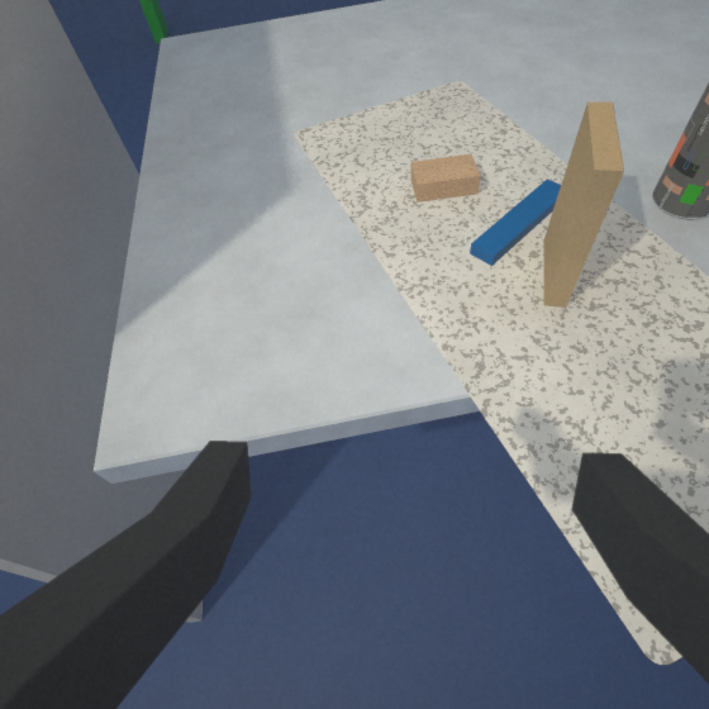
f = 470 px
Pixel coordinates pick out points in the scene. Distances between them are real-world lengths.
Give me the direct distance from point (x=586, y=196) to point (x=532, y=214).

around 13.4 centimeters

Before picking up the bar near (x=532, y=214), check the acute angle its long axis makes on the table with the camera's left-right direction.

around 45 degrees

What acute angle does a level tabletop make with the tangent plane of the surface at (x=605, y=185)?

around 90 degrees

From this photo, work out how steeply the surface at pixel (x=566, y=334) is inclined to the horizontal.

around 0 degrees

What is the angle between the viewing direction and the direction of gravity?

around 35 degrees

